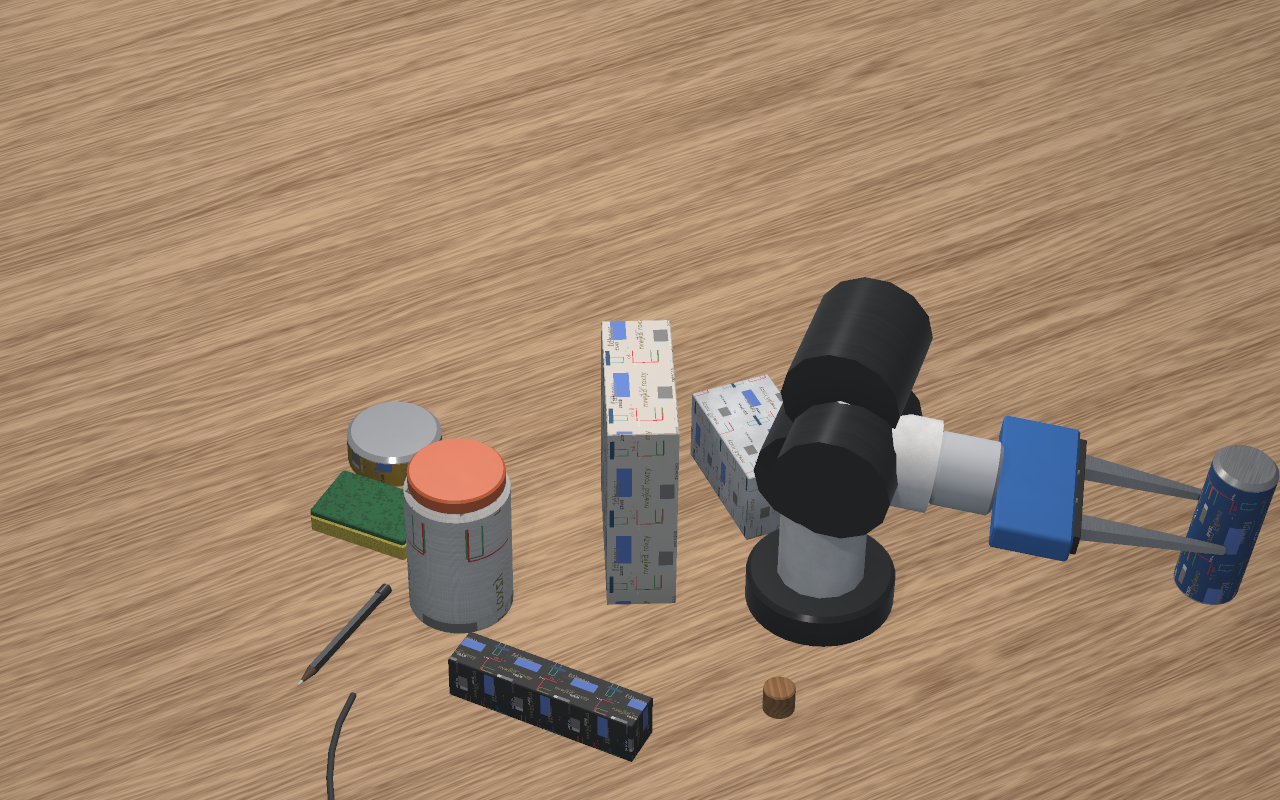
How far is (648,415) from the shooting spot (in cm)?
249.5

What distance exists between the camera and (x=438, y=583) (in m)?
2.530

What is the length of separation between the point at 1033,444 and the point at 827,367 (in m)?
0.191

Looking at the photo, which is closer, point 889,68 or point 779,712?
point 779,712

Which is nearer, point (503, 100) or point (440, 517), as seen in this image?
point (440, 517)

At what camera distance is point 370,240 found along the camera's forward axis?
2.994 metres

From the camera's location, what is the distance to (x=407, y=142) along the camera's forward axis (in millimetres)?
3123

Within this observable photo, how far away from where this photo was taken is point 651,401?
2.509 metres

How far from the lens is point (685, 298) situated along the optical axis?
9.604 feet

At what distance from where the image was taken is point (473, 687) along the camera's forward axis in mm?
2496

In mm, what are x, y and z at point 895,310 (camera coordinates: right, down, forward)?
(204, -71, 2421)

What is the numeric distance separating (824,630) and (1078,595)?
235 mm

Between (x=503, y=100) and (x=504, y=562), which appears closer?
(x=504, y=562)

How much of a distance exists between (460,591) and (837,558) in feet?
1.035

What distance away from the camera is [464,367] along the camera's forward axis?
2.844m

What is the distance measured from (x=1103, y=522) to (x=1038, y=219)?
69.8cm

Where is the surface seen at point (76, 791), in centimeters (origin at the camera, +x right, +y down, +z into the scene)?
(-45.1, 31.3, 243.0)

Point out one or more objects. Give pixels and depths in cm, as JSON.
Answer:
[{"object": "box", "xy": [639, 461], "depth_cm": 249.6}]
